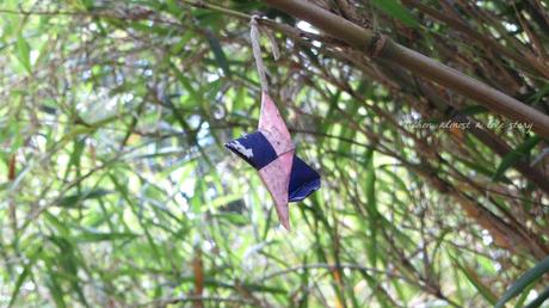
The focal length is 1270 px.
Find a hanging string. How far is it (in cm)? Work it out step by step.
Pixel: (258, 53)
Endpoints: (252, 16), (266, 92)
Size in pixels = √((266 - 252)² + (92 - 16)²) = 77 px
True size ≈ 5.8 cm
Depth = focal length · true size / size in pixels = 1270 · 5.8 / 77 = 95.7 cm
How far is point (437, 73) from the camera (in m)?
0.952
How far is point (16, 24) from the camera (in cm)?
168.7
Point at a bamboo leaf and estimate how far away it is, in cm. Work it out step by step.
Pixel: (516, 156)
Endpoints: (492, 178), (538, 136)
Size in pixels = √((538 - 492)² + (178 - 136)²) = 62 px
True size ≈ 6.1 cm
Depth = focal length · true size / size in pixels = 1270 · 6.1 / 62 = 125.0 cm
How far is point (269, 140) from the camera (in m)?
0.871
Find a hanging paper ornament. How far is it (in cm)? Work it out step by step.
Pixel: (276, 151)
Endpoints: (252, 19), (288, 229)
Size in pixels = √((288 - 252)² + (229 - 19)²) = 213 px
True size ≈ 14.6 cm
Depth = focal length · true size / size in pixels = 1270 · 14.6 / 213 = 87.1 cm
